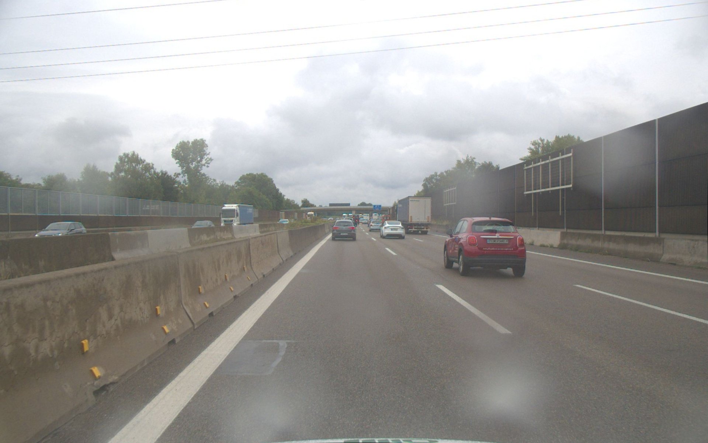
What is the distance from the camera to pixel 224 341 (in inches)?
281

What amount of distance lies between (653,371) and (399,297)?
585 cm

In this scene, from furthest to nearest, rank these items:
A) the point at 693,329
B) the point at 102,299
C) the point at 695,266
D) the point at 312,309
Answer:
the point at 695,266
the point at 312,309
the point at 693,329
the point at 102,299

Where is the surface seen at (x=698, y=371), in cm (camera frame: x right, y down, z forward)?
(344, 148, 605)

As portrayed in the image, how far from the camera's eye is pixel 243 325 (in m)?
8.26

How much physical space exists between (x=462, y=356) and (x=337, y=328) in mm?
2191

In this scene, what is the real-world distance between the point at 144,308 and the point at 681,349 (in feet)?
20.5

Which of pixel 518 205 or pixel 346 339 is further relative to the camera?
pixel 518 205

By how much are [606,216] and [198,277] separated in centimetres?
3036

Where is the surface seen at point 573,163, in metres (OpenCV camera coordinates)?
(13.84, -3.33, 38.56)

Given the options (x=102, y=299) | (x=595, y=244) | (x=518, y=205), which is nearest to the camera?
(x=102, y=299)

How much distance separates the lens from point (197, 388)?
532cm

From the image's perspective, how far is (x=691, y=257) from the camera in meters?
22.7

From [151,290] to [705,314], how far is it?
857 cm

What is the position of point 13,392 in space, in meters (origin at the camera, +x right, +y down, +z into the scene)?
(-2.26, 1.09, 3.89)

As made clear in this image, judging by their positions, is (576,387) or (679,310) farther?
(679,310)

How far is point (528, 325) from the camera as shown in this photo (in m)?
8.49

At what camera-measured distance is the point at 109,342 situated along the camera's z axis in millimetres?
5419

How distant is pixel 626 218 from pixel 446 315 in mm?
25760

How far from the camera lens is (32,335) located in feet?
13.5

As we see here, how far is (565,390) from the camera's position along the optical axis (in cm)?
538

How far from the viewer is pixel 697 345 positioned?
7142 millimetres

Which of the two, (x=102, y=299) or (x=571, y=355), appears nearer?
(x=102, y=299)
